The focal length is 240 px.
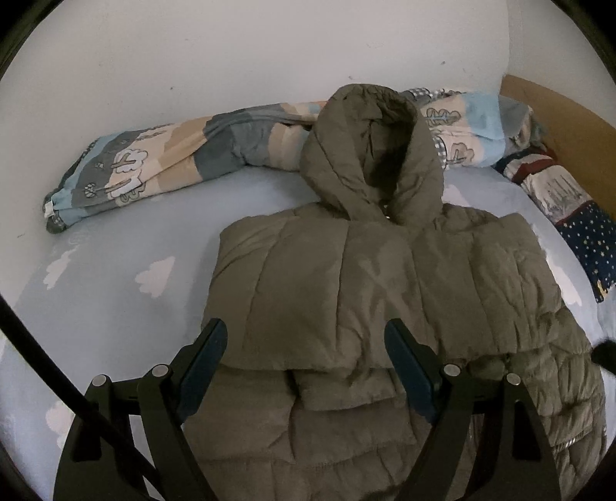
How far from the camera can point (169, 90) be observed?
673mm

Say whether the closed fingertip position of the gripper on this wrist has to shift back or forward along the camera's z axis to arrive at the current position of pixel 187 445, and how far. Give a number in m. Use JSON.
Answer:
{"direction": "back", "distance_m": 0.087}

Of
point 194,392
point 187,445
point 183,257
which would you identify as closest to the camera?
point 187,445

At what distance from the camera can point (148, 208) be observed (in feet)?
1.525

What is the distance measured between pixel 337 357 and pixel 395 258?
111 mm

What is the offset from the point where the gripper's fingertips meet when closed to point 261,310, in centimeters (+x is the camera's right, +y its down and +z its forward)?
(-3.6, 0.8, 5.8)

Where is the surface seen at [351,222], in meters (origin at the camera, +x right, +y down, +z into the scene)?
(0.051, -0.040, 0.264)

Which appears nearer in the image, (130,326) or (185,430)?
(185,430)

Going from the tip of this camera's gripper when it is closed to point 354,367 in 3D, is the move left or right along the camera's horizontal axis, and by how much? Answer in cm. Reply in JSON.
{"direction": "right", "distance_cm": 3.5}

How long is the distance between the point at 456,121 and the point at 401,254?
56.8cm

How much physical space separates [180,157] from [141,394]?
0.549 meters

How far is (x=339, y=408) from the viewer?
0.483ft

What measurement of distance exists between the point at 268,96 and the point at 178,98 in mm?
384

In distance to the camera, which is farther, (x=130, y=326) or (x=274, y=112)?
(x=274, y=112)

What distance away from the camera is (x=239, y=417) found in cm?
15.0

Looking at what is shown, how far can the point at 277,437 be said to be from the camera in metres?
0.142

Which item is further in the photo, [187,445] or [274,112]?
[274,112]

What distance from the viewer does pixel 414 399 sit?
0.067m

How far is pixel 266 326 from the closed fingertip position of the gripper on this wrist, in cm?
6.0

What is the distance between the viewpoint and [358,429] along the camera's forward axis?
0.140 meters

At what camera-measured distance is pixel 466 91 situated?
0.475m

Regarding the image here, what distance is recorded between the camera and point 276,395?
16.5cm

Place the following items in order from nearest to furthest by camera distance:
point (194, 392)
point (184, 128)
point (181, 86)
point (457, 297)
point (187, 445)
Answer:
point (187, 445) → point (194, 392) → point (457, 297) → point (184, 128) → point (181, 86)

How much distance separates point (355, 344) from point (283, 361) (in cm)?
5.3

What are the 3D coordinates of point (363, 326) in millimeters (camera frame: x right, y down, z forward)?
(41, 50, 165)

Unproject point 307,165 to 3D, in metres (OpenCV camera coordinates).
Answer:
(0.002, -0.143, 0.348)

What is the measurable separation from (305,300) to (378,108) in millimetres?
430
